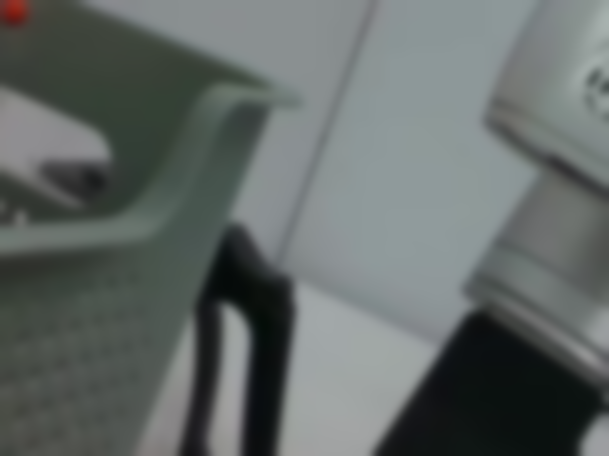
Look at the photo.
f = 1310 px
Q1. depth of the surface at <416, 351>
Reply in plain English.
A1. The z-distance from the camera to the surface at <416, 351> is 94.0 cm.

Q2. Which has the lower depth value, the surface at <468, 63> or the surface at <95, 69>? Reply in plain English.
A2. Looking at the surface at <468, 63> and the surface at <95, 69>, the camera sits closer to the surface at <95, 69>.

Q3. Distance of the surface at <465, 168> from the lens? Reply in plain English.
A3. The surface at <465, 168> sits 97.6 cm from the camera.

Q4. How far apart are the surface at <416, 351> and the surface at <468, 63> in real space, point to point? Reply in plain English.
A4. The segment joining the surface at <416, 351> and the surface at <468, 63> has a length of 21.9 cm.

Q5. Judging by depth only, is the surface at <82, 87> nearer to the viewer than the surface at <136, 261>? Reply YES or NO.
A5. NO

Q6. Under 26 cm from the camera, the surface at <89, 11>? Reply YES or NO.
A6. NO

